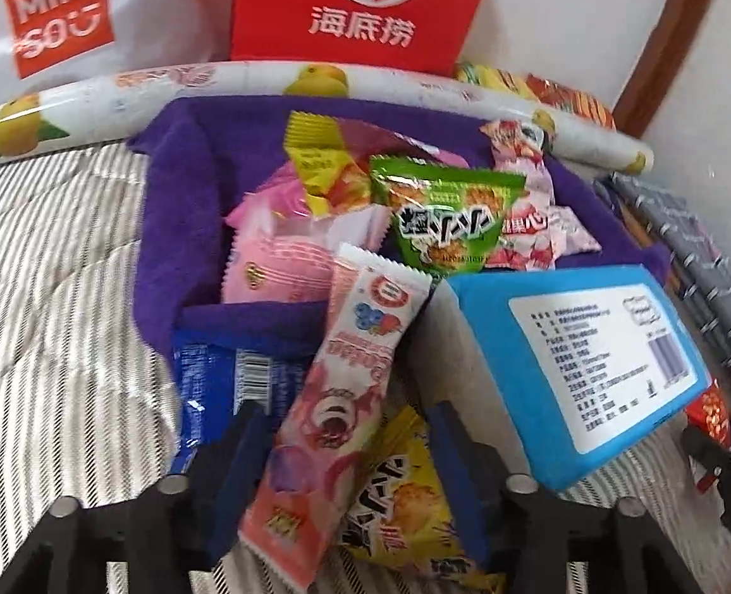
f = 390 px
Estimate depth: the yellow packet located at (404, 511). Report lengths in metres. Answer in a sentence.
The camera sees the yellow packet located at (404, 511) at a depth of 0.105 m.
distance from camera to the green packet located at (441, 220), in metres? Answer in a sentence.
Along the camera's viewing axis, the green packet located at (441, 220) is 0.179 m out.
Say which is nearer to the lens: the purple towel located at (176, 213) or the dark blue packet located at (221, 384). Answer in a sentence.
For the purple towel located at (176, 213) versus the dark blue packet located at (221, 384), closer to the camera is the dark blue packet.
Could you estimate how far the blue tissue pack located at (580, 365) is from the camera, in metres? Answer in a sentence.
The blue tissue pack located at (580, 365) sits 0.128 m from the camera.
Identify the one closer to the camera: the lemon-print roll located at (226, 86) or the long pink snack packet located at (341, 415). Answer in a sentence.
Of the two, the lemon-print roll located at (226, 86) and the long pink snack packet located at (341, 415), the one nearest the camera is the long pink snack packet.
